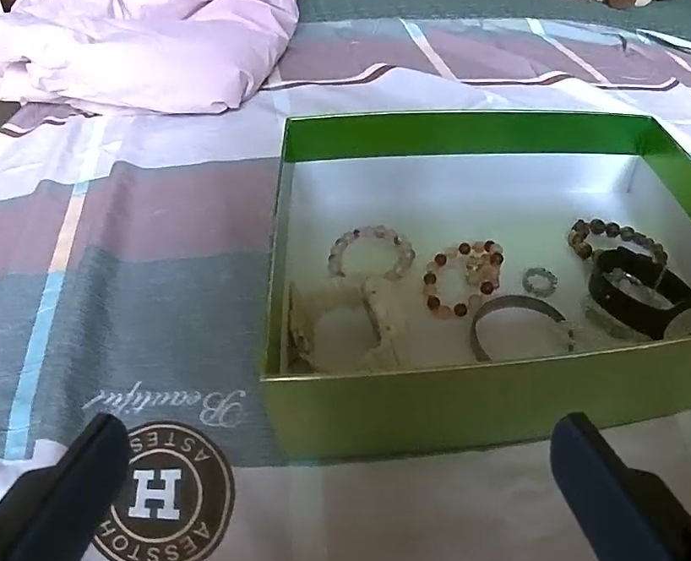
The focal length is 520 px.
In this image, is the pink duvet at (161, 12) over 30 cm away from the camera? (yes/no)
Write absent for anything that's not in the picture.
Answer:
Yes.
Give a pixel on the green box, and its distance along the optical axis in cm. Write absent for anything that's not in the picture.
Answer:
(508, 400), 21 cm
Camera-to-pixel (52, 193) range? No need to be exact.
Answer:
Its depth is about 42 cm.
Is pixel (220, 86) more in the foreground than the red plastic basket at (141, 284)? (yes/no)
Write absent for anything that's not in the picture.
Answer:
absent
